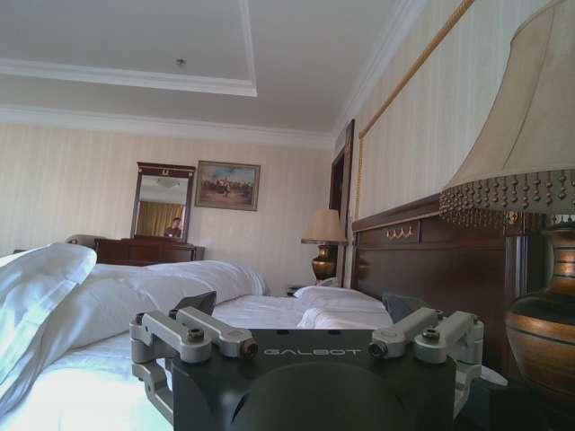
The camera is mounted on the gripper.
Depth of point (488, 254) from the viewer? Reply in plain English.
The distance between the lens and point (488, 254) is 1.07 metres.
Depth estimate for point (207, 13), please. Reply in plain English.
Judging by eye, point (207, 13) is 2.60 metres from the camera.
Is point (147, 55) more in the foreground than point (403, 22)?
no
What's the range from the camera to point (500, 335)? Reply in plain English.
The distance between the lens and point (500, 335) is 0.97 metres.
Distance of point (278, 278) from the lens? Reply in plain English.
Point (278, 278) lies at roughly 4.47 metres from the camera.
